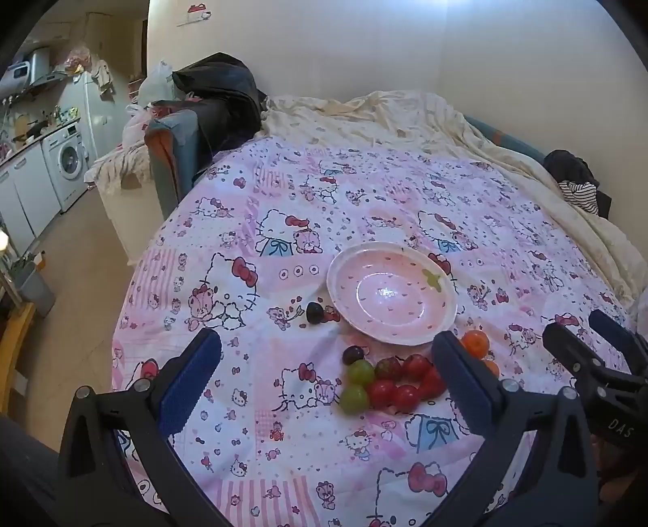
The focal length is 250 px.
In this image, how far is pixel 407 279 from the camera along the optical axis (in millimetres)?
396

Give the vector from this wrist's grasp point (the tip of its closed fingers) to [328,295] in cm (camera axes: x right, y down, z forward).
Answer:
(0.4, 1.4, 21.5)

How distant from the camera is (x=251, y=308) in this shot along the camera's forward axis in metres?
0.32

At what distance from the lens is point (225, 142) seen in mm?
927

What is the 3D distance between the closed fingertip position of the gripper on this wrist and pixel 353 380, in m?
0.15

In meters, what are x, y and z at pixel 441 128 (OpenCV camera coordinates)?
(0.686, -0.780, 1.214)

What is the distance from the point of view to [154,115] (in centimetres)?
57.2

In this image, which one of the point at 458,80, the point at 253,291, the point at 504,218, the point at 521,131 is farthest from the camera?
the point at 458,80

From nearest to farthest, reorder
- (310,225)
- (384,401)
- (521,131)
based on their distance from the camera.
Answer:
1. (384,401)
2. (310,225)
3. (521,131)

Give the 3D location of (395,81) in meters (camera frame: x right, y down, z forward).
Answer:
(0.479, -1.235, 1.354)

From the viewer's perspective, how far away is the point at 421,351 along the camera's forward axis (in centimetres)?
29.1

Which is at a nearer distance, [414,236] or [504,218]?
[414,236]

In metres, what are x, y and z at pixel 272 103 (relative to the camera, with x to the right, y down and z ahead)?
(-0.317, -0.935, 1.262)

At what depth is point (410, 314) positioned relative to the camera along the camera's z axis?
0.34 m

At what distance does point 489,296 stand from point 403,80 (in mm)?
1669

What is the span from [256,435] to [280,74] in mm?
1706

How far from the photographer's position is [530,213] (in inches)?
24.97

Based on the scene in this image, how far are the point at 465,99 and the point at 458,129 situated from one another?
331 mm

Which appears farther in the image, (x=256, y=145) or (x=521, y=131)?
(x=521, y=131)

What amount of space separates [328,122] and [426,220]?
0.92 meters

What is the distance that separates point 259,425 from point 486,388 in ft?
0.73

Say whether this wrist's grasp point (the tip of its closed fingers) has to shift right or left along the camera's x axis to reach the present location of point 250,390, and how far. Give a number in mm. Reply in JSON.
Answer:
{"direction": "left", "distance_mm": 78}

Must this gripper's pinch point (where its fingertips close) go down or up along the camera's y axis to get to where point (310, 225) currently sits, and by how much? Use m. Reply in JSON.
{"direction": "up", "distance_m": 0.098}

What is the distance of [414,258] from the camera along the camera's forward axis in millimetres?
408

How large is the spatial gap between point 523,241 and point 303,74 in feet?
4.98

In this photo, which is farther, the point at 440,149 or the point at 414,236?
the point at 440,149

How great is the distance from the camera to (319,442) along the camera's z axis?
190mm
